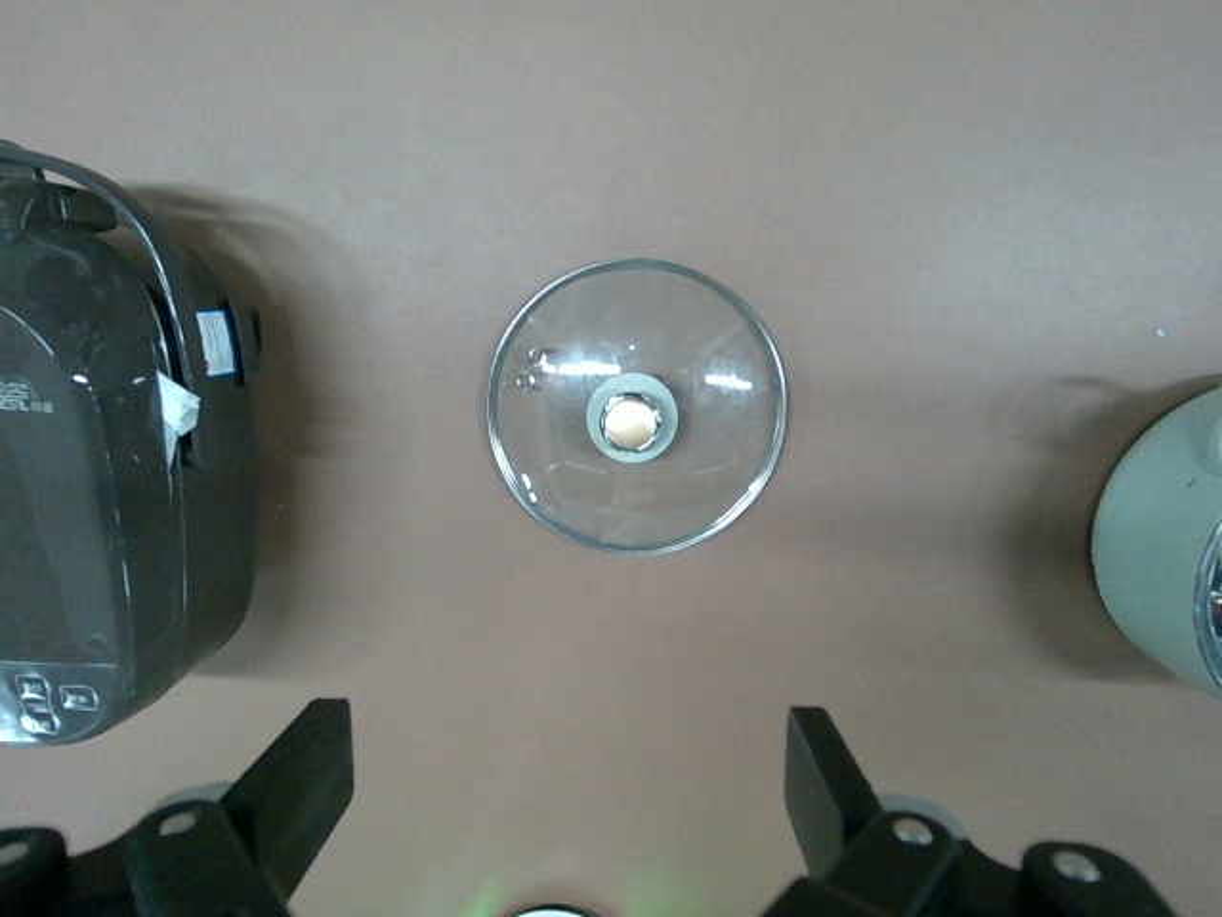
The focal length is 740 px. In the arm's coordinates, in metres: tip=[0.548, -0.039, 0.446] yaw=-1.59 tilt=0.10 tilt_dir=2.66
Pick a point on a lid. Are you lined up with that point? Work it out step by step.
Lid: pixel (638, 386)
Where the gripper would land: (628, 452)
Error right in the image ≈ 0.008 m
Error up in the image ≈ 0.048 m
Image right, in the arm's axes = (cos(yaw), sin(yaw)) = (cos(-1.59), sin(-1.59)) = (-0.019, -1.000)
Image up, in the arm's axes = (-sin(yaw), cos(yaw)) = (1.000, -0.019)
Move = error right * image right + error up * image up = 0.008 * (-0.019, -1.000) + 0.048 * (1.000, -0.019) = (0.048, -0.009) m
Goal = tip + move = (0.548, -0.039) + (0.048, -0.009) = (0.596, -0.048) m
Length of the move = sqrt(0.048^2 + (-0.009)^2) = 0.049 m
Lined up (within 0.02 m)? 0.049 >= 0.02, so no
